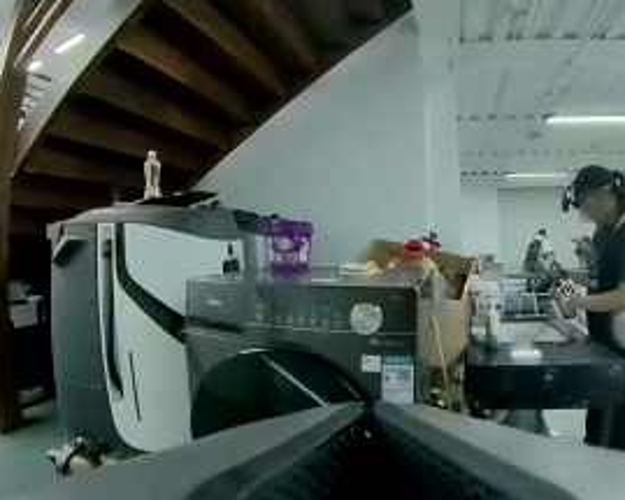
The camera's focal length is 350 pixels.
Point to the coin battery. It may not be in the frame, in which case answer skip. skip
Can you tell how far the washing machine at (300,343) is from the camera in m? It may not be in the frame, in which case answer skip. around 0.757 meters
Quick one: depth of the point at (379,224) in m? around 2.061 meters
